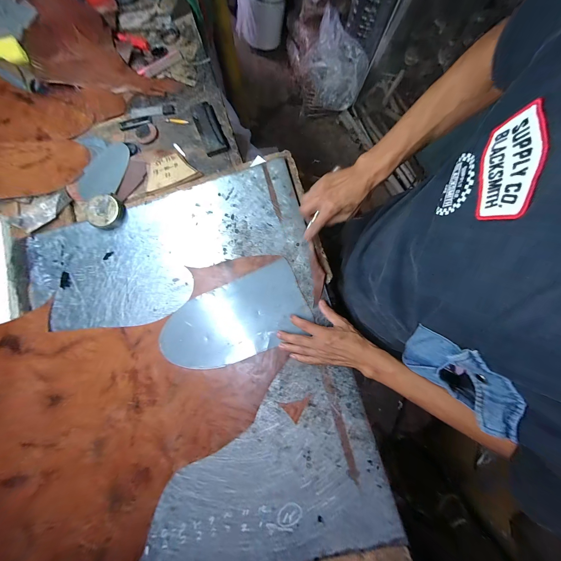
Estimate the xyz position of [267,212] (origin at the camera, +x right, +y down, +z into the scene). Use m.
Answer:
(-0.028, -0.149, 0.523)

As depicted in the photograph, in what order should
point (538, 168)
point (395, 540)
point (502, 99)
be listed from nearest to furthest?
point (538, 168), point (502, 99), point (395, 540)

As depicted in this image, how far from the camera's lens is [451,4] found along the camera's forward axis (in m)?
1.072

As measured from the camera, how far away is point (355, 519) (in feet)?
1.373

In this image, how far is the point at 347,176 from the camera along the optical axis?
40.6 cm

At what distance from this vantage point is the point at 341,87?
1.317 m

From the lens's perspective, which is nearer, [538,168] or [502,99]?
[538,168]

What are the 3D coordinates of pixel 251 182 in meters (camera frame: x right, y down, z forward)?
(-0.065, -0.219, 0.533)

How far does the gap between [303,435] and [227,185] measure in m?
0.538

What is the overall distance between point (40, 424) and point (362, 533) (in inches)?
25.08

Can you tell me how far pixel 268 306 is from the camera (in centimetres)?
49.6

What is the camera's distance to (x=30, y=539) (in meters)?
0.441

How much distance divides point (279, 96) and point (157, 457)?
1985 millimetres

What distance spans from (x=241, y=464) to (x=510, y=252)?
1.686ft

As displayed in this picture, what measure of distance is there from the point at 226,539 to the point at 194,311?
40.8 centimetres

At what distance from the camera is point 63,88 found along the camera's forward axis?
629 millimetres

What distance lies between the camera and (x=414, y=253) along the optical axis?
0.296 meters

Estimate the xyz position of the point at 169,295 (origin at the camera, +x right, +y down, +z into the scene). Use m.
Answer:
(-0.238, 0.032, 0.515)

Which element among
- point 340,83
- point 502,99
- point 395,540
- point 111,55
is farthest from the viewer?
point 340,83

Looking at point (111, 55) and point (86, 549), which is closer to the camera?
point (86, 549)

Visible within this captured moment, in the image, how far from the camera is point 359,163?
404 millimetres

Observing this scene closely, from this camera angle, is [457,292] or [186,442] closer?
[457,292]

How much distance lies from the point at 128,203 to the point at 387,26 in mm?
1621
